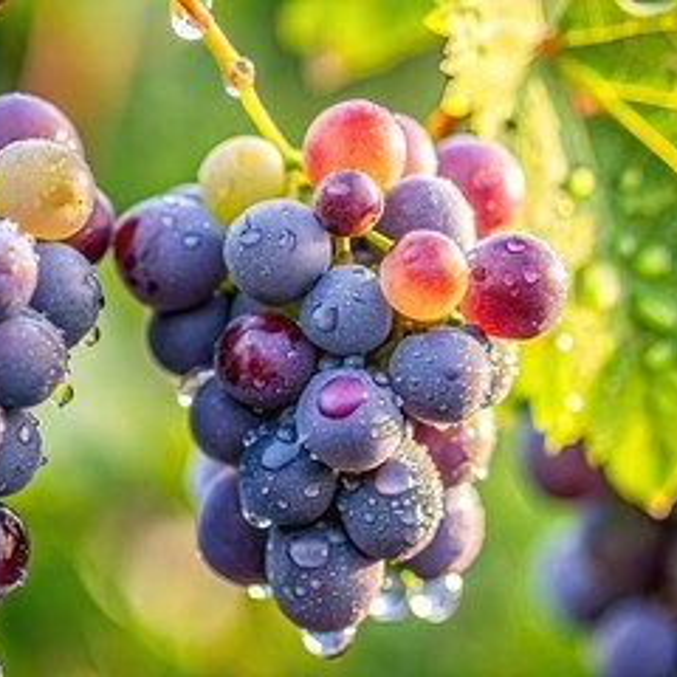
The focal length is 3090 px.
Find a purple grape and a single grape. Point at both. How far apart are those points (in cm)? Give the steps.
Purple grape: at (322, 574), depth ≈ 42.5 cm
Single grape: at (393, 506), depth ≈ 42.2 cm
Offset in the image plane ≈ 1.3 cm
Depth offset = 42.5 − 42.2 = 0.3 cm
Straight-line distance = √(offset in the image plane² + depth offset²) = √(1.3² + 0.3²) = 1.3 cm
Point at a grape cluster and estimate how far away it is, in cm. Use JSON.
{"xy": [339, 356], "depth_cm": 42.4}
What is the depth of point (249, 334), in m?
0.429
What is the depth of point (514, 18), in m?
0.520
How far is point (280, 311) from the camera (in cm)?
43.6
